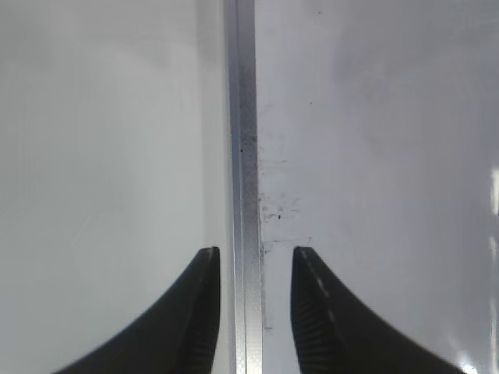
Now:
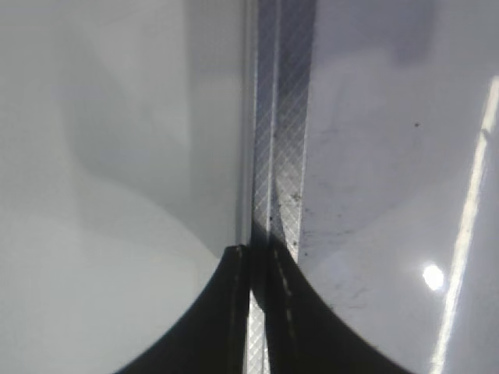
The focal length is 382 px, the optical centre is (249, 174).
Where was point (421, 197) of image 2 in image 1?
[325, 146]
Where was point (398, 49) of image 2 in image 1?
[298, 70]
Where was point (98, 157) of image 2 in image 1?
[155, 126]
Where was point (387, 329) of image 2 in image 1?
[320, 234]
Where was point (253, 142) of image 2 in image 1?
[232, 116]
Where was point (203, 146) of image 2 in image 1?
[207, 121]
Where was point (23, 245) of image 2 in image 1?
[114, 174]
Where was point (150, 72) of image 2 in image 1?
[181, 85]
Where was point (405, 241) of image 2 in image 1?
[321, 173]
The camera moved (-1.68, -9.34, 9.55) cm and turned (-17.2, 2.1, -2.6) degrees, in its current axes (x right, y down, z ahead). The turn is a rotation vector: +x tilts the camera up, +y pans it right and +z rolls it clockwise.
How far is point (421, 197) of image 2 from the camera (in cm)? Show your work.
Match in image 1: (325, 146)
Lens distortion: small
With the camera's turn undone = (325, 146) rotated by (17.2, -2.1, 2.6) degrees = (319, 29)
Parallax in y = 29 - 197 = -168 px
Pixels from centre = 29 - 174 = -145 px
Depth = (focal length × move down - pixels from centre × move ahead) / parallax = (382 × (-9.34) - (-145) × 9.55) / (-168) = (-3567.88 - (-1384.75)) / (-168) = -2183.13 / (-168) = 13.0 cm
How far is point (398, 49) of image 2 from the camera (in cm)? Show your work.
Match in image 1: (298, 70)
Lens distortion: small
With the camera's turn undone = (298, 70) rotated by (17.2, -2.1, 2.6) degrees = (298, -65)
Parallax in y = -65 - 49 = -114 px
Pixels from centre = -65 - 174 = -239 px
Depth = (focal length × move down - pixels from centre × move ahead) / parallax = (382 × (-9.34) - (-239) × 9.55) / (-114) = (-3567.88 - (-2282.45)) / (-114) = -1285.43 / (-114) = 11.3 cm
